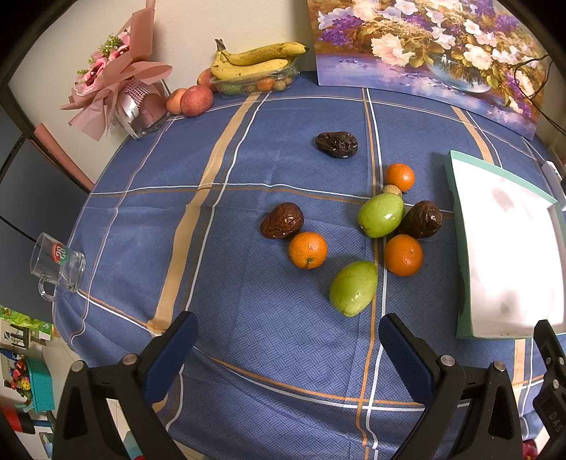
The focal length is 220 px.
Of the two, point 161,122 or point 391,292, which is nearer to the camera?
point 391,292

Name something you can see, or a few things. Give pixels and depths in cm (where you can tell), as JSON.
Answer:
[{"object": "glass mug", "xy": [58, 264]}, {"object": "pink bouquet", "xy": [117, 85]}, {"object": "punnet", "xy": [250, 85], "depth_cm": 35.9}, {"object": "blue checked tablecloth", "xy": [149, 219], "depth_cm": 27.5}]

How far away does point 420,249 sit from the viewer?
17.0cm

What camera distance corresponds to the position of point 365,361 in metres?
0.16

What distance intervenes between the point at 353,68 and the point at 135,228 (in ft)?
1.59

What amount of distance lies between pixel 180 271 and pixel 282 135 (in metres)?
0.23

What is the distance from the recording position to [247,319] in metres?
0.20

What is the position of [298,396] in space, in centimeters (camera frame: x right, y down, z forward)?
(1.1, 13.1, 16.1)

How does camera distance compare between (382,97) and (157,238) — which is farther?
(382,97)

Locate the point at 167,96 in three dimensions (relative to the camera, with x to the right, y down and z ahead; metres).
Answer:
(-0.302, -0.387, 0.387)

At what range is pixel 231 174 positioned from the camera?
0.904 ft

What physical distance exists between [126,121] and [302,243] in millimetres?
472

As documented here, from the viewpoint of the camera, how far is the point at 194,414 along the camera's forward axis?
16.2cm

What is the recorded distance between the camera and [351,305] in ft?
0.52

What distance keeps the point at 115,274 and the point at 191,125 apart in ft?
1.05

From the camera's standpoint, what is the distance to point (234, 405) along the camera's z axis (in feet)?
0.54

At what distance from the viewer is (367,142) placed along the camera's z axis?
25.9 cm

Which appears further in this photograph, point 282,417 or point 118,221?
point 118,221
